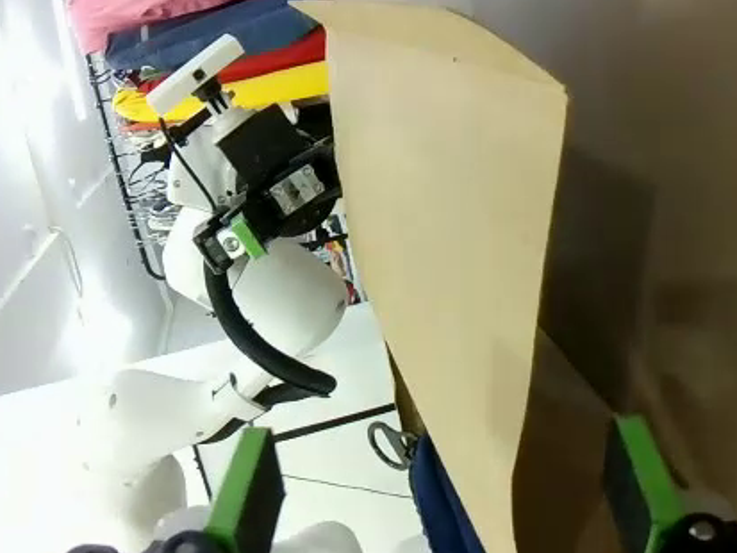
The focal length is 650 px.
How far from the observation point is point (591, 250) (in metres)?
0.269

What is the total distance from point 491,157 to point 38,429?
2.092m

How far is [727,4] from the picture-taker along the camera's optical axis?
139mm

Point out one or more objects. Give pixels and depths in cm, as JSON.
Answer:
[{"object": "lid", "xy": [450, 223], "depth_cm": 17.5}, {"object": "pouch", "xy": [459, 544], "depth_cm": 32.5}]

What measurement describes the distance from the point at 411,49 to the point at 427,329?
9.8cm

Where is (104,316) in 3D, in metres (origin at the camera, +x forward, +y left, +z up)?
(4.573, 1.978, -0.307)

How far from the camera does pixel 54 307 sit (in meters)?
3.689

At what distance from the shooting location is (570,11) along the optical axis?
0.735 ft

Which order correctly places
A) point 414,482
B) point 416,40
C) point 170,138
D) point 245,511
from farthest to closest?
point 170,138
point 414,482
point 416,40
point 245,511

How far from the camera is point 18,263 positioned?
10.890ft

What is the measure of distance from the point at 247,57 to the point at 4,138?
2.542 meters

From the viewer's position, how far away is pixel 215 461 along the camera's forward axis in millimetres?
1133

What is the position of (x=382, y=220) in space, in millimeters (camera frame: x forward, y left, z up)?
(271, -6, 23)

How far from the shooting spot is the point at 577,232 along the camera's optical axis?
10.92 inches

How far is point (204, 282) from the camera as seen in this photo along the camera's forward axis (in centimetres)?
49.5

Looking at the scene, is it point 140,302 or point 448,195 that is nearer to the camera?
point 448,195

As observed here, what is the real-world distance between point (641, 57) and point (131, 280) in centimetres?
572.5

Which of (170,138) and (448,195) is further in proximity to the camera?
(170,138)
